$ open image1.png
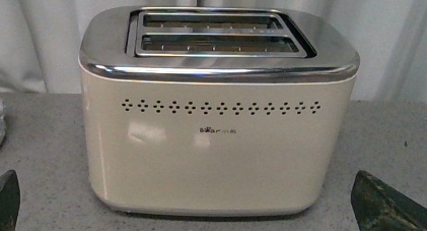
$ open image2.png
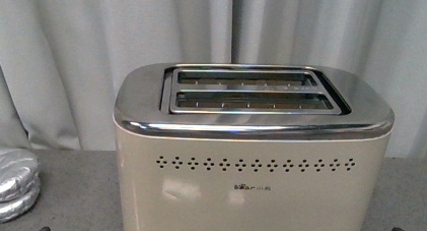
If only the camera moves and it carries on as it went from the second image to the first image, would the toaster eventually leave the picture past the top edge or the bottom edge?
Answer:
the top edge
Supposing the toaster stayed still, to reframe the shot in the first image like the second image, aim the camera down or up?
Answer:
up
